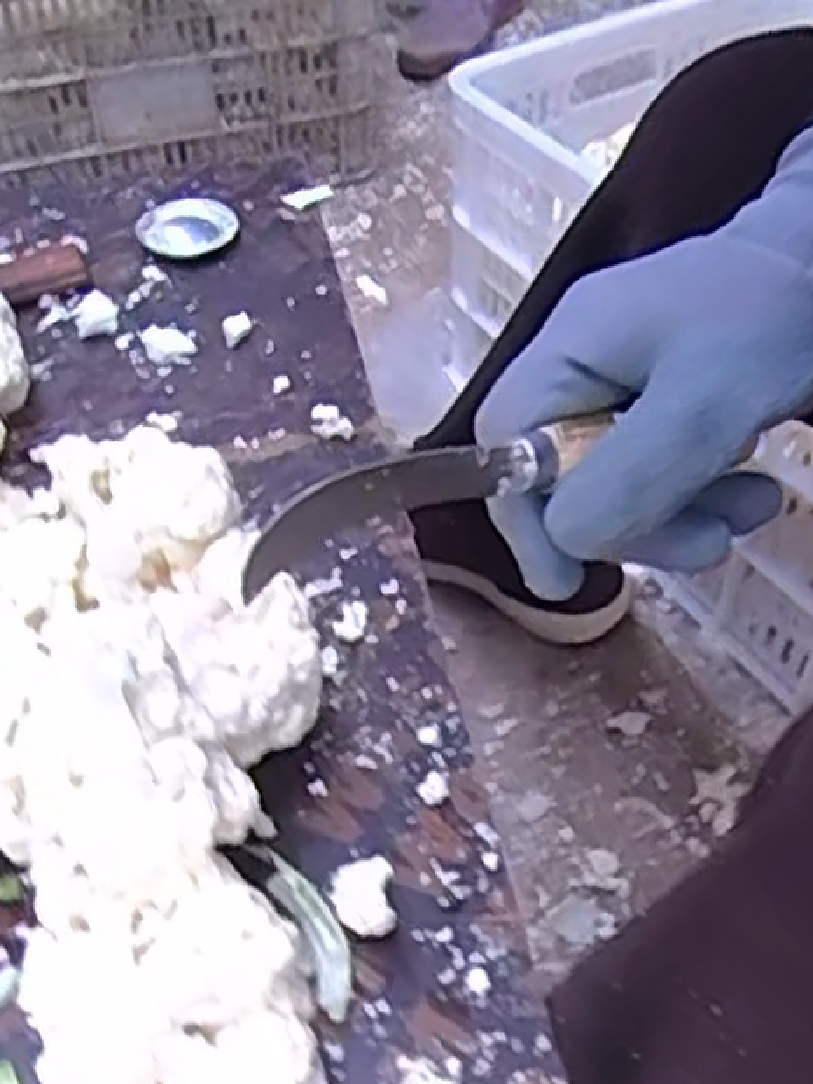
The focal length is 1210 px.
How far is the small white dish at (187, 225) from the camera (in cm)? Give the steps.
Edges: (136, 237), (239, 220)
True size ≈ 7.0 cm
Size in pixels = sqrt((239 - 136)^2 + (237 - 220)^2) = 104 px
Distance = focal length * true size / size in pixels = 1210 * 7.0 / 104 = 81.4 cm
